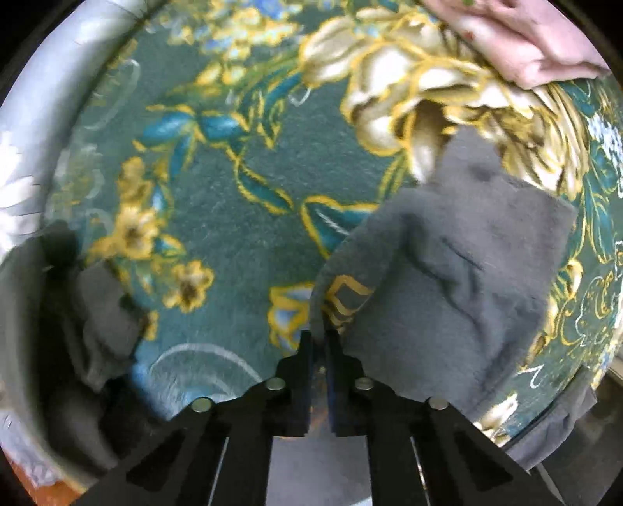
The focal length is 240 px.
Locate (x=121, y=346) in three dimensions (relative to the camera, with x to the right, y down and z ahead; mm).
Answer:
(-146, 59, 127)

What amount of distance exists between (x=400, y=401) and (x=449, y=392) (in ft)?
0.28

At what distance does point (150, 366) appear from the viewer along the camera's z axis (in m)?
0.13

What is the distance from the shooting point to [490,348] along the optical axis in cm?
11.7

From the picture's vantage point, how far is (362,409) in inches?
2.68

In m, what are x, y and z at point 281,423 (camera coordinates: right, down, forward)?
(-0.011, 0.049, 0.063)

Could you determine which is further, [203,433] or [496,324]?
[496,324]

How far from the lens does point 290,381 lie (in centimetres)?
8.0

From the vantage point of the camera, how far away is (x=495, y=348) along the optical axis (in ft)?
0.38

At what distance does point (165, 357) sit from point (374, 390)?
0.14 meters

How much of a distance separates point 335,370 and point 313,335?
0.090 ft

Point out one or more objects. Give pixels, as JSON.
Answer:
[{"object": "dark grey cloth", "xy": [90, 312]}, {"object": "pink cloth", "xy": [518, 43]}, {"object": "blanket", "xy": [233, 218]}]

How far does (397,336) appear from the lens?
0.398 feet

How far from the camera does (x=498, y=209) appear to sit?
0.351ft

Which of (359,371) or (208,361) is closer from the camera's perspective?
(359,371)

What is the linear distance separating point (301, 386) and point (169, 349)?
107mm

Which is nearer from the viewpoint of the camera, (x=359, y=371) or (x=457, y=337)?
(x=359, y=371)

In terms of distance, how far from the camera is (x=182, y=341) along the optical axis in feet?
0.42
